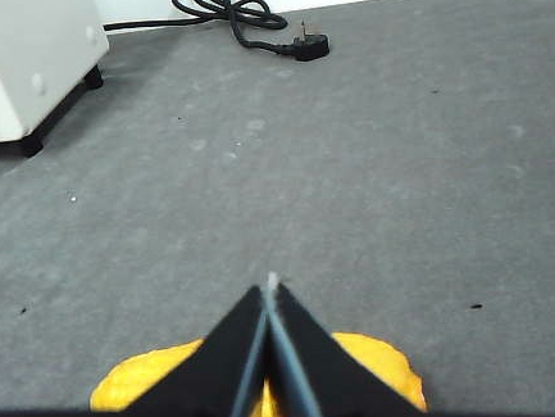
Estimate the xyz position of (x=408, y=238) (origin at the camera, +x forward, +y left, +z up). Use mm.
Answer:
(332, -75, -17)

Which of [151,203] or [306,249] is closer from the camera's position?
[306,249]

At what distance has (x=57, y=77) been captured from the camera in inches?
20.38

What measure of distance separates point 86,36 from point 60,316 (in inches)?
13.85

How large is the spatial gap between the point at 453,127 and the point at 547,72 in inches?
4.50

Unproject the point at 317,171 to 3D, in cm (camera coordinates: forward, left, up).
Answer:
(40.8, -2.8, 2.6)

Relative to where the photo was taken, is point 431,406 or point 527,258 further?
point 527,258

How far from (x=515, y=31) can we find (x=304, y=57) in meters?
0.205

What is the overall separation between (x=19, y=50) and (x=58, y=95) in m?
0.059

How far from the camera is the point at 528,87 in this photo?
457 millimetres

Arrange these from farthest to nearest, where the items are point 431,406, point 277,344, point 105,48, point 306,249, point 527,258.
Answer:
point 105,48
point 306,249
point 527,258
point 431,406
point 277,344

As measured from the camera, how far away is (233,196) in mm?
398

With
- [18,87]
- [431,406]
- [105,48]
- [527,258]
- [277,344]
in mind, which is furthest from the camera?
[105,48]

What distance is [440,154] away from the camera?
0.399 m

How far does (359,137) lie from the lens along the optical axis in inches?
17.20

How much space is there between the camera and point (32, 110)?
479mm

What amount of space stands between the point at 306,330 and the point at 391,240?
235 mm

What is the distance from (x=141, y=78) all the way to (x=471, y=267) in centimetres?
43.8

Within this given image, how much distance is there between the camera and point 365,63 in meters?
0.555

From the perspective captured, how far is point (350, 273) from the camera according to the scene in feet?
1.034

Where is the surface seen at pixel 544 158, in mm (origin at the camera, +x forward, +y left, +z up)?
(374, -171, 32)

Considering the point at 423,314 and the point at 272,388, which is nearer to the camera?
the point at 272,388

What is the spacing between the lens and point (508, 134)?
40.7 cm
